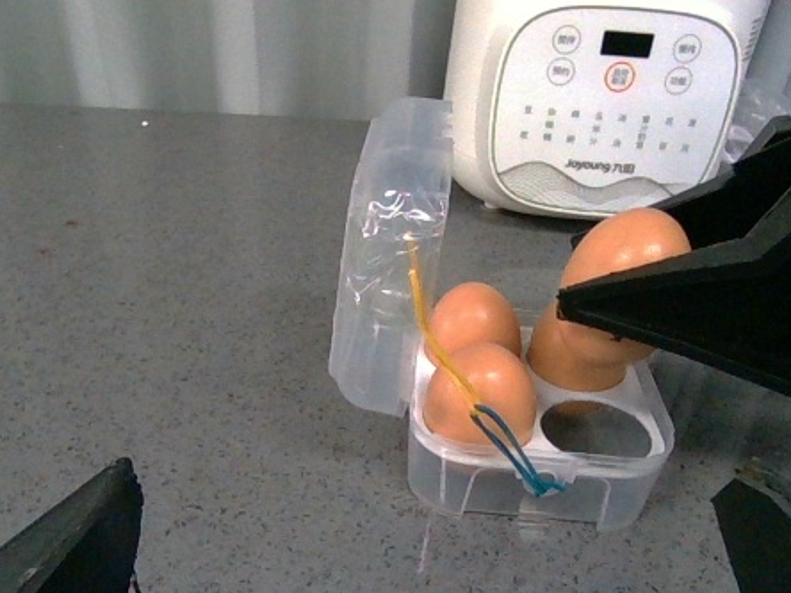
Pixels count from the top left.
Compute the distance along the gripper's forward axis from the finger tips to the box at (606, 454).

0.135 m.

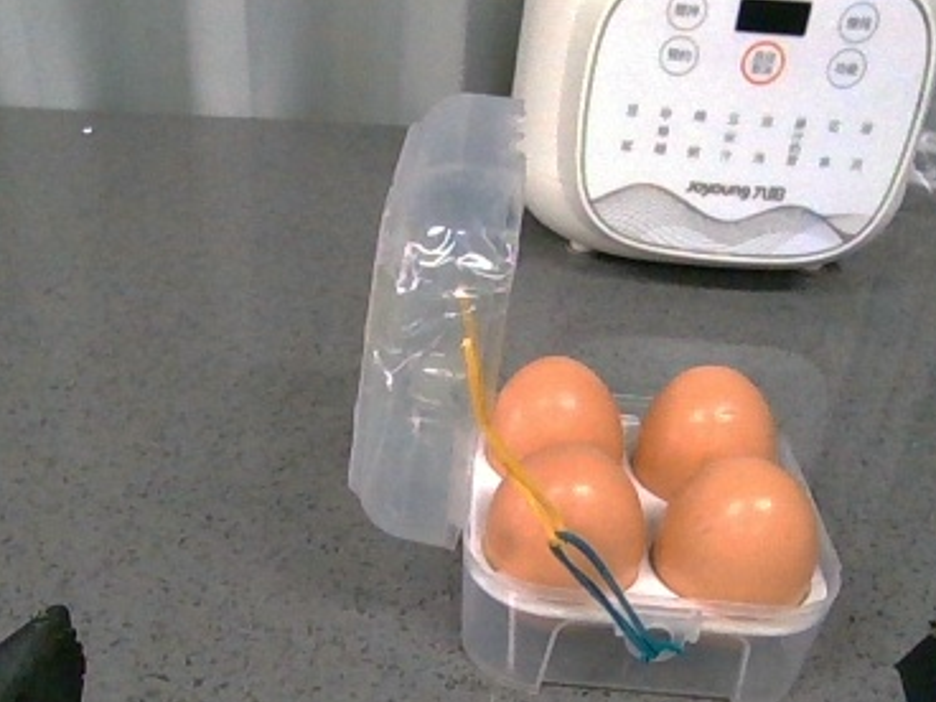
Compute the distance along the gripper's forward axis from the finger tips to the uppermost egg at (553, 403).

0.178 m.

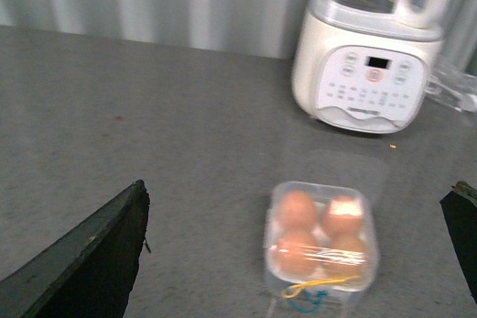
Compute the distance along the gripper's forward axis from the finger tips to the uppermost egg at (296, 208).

0.180 m.

